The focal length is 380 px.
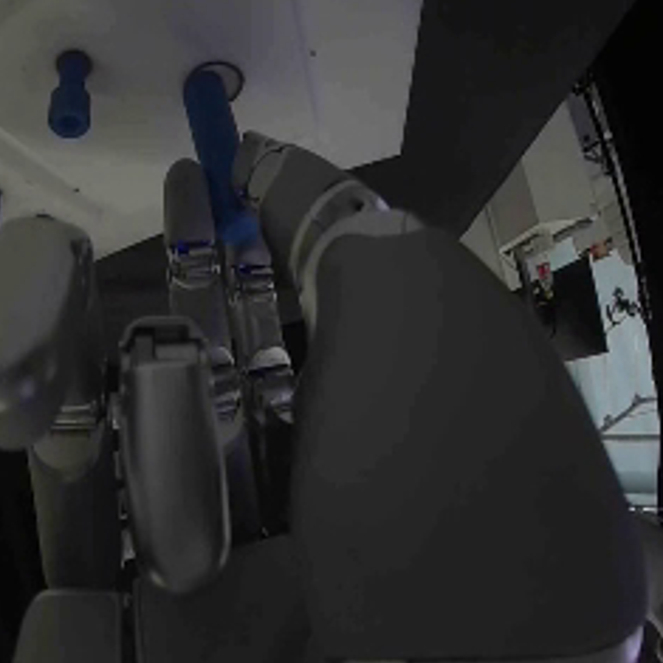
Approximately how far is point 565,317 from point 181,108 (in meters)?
1.70

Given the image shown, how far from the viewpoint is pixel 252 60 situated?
0.12 metres

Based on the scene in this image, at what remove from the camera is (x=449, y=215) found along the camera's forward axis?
34.4 cm

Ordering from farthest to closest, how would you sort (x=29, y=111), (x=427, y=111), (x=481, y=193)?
(x=481, y=193) > (x=427, y=111) > (x=29, y=111)

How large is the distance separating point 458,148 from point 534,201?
1.33m

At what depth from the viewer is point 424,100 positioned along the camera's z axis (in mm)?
173

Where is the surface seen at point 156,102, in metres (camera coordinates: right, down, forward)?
(-0.063, -0.066, 0.119)

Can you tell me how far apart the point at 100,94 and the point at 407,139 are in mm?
159

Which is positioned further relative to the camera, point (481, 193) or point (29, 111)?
point (481, 193)

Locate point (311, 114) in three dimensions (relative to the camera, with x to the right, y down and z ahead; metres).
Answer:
(-0.009, -0.078, 0.159)

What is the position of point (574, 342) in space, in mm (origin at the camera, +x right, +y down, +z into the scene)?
(1038, 48, 1438)

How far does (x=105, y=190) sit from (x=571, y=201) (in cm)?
164.4

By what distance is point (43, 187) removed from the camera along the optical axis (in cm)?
13.5

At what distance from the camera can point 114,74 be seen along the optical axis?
10.0 centimetres

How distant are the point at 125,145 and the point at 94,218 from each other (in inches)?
2.46

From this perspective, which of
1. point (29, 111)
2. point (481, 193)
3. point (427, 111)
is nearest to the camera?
point (29, 111)

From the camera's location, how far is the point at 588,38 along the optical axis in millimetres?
146

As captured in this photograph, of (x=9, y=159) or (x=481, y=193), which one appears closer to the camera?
(x=9, y=159)

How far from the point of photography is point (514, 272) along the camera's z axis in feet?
5.34

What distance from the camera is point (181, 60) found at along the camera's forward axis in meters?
0.11

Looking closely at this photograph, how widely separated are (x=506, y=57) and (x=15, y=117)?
20.8 centimetres

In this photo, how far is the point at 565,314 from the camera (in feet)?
4.77
